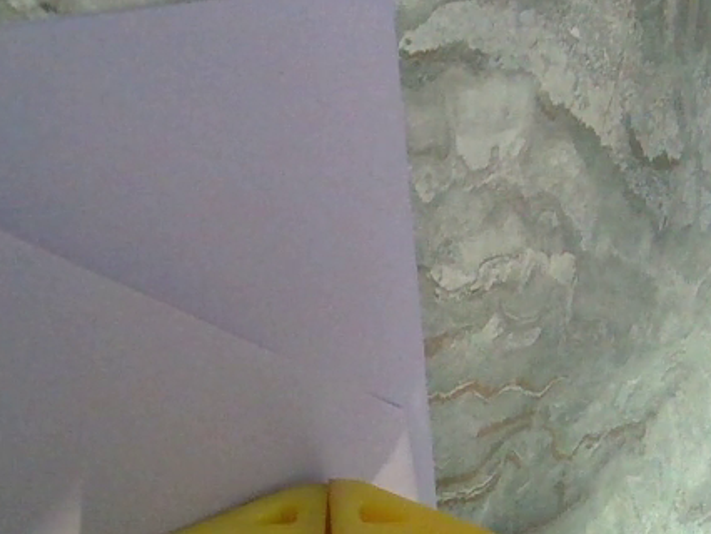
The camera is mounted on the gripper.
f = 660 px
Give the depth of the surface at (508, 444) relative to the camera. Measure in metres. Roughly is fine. 0.14 metres.
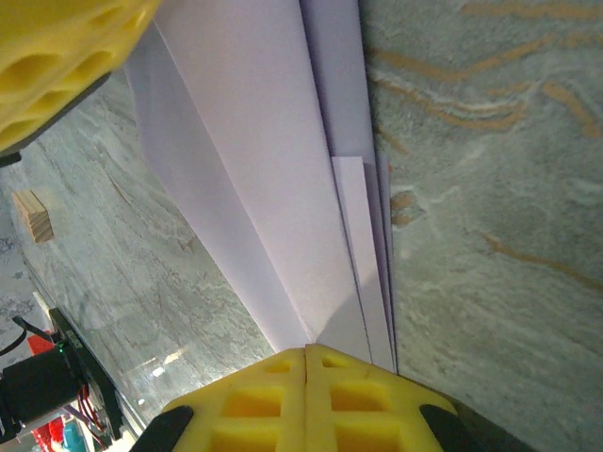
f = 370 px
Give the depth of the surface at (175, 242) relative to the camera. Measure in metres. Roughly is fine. 0.14 metres.
